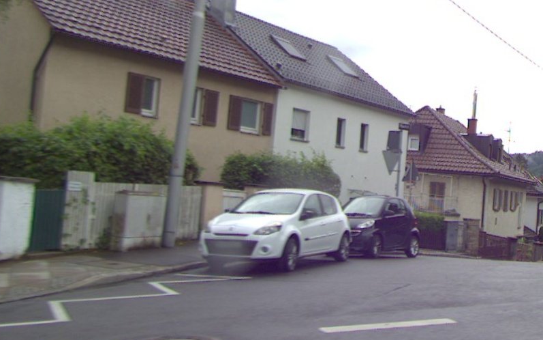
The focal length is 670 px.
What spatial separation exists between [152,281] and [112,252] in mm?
3124

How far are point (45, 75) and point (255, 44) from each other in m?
8.82

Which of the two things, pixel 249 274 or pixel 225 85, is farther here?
pixel 225 85

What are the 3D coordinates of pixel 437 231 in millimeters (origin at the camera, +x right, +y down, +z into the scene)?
(6215, 2205, 24608)

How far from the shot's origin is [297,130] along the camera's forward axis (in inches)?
981

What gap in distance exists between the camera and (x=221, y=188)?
17561 mm

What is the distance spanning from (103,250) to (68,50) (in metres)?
6.70

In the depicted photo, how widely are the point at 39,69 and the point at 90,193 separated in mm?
5572

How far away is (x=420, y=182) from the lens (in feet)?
118

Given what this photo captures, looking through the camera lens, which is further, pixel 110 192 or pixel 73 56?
pixel 73 56

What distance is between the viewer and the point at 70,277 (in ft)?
34.3

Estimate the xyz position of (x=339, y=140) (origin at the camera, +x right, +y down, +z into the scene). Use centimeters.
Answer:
(268, -108, 2618)

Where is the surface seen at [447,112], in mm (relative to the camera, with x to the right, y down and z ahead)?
(11436, -3575, 42582)

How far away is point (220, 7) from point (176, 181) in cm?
1231

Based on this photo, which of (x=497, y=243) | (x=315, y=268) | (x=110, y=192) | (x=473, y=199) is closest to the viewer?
(x=315, y=268)

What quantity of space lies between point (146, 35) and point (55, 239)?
8.78 meters

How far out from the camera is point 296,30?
3067 cm

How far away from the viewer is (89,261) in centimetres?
1195

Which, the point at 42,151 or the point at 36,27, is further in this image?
the point at 36,27

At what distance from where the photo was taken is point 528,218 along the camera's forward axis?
158 feet

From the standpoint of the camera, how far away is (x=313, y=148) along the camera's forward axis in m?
25.0

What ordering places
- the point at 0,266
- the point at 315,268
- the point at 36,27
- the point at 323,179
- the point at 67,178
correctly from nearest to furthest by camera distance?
1. the point at 0,266
2. the point at 315,268
3. the point at 67,178
4. the point at 36,27
5. the point at 323,179

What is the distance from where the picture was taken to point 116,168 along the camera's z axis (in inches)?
569
